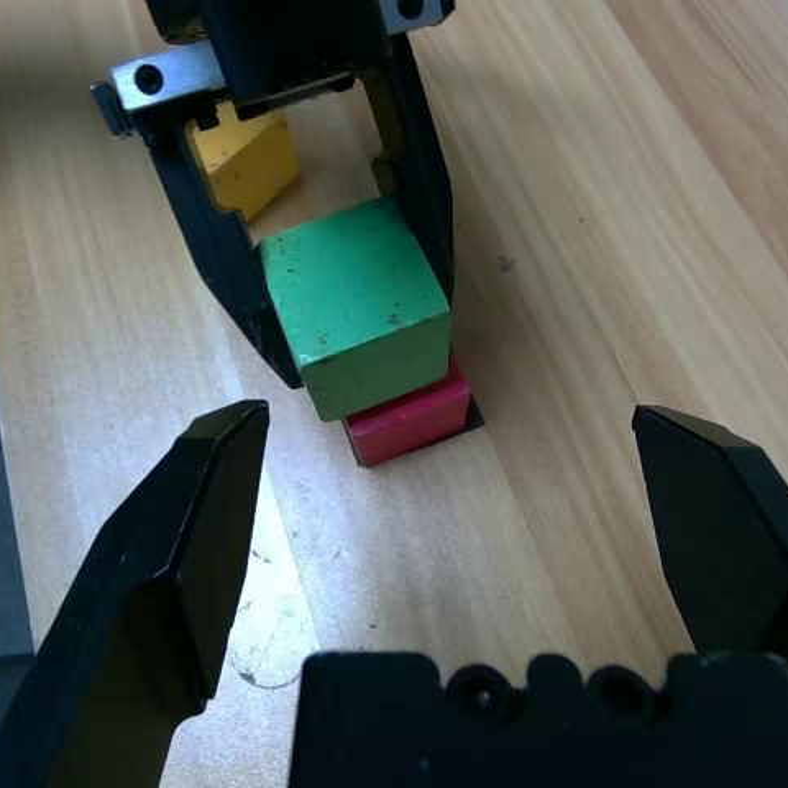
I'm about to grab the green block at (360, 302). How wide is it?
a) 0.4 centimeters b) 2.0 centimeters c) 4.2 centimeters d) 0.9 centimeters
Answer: c
